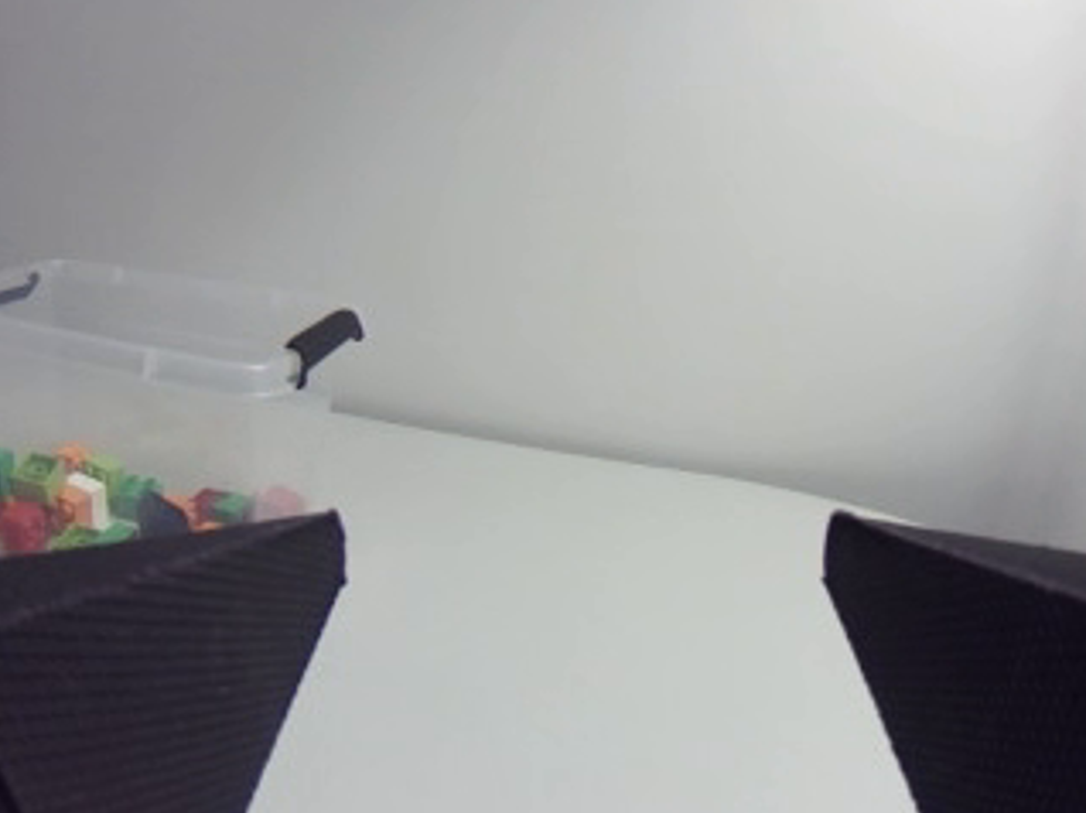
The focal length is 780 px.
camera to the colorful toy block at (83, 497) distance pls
15.2 inches

